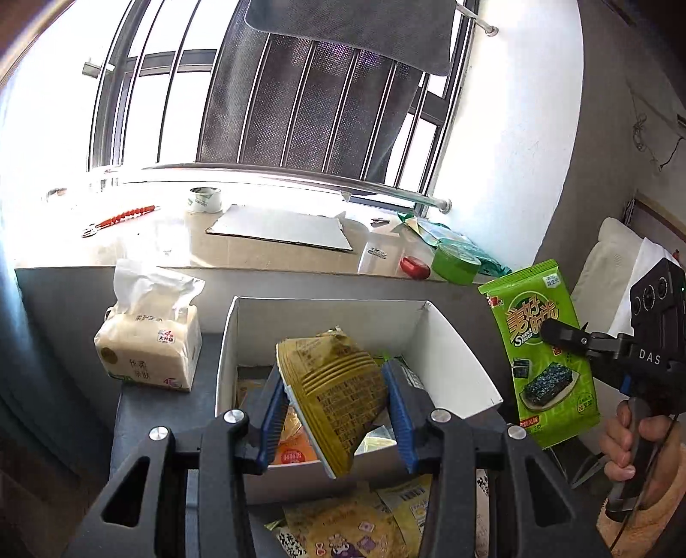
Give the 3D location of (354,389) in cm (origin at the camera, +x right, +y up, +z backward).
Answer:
(0.6, -3.5, -9.5)

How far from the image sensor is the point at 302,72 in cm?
52.7

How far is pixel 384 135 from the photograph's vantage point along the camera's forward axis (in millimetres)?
707

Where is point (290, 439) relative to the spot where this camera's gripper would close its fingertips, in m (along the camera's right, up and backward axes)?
(-0.052, -0.123, -0.128)

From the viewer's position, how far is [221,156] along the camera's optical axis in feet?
2.01

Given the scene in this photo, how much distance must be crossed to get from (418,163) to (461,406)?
2.815ft

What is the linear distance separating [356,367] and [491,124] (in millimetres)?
962

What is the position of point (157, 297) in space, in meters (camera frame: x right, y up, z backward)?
(-0.233, 0.000, -0.282)

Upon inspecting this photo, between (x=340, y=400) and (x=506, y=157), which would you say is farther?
(x=506, y=157)

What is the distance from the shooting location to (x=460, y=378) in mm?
308

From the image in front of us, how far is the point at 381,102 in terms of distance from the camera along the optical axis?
2.078ft

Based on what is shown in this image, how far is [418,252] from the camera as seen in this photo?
604 mm

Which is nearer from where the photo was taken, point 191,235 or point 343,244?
point 191,235

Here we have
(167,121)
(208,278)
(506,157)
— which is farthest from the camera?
(506,157)

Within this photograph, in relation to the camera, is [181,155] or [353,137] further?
[353,137]

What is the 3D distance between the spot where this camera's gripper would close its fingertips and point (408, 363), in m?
0.33

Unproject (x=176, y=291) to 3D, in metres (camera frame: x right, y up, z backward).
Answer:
(-0.209, 0.007, -0.296)

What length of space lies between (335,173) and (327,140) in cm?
10.8

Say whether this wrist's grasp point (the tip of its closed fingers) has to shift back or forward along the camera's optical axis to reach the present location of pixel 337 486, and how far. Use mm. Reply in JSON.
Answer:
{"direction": "forward", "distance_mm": 64}

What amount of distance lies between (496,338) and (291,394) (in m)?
0.80

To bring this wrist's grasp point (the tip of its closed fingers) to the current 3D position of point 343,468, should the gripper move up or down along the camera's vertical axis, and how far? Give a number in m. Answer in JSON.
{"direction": "down", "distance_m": 0.027}

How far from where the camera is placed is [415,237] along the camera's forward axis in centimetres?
71.6

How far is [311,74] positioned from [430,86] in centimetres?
47.7

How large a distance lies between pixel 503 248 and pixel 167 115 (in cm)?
104.7

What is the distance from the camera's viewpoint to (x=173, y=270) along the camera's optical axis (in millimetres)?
314

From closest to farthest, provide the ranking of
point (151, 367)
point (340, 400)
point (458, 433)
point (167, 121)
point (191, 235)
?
point (458, 433)
point (340, 400)
point (151, 367)
point (191, 235)
point (167, 121)

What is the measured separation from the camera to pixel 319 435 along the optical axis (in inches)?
3.31
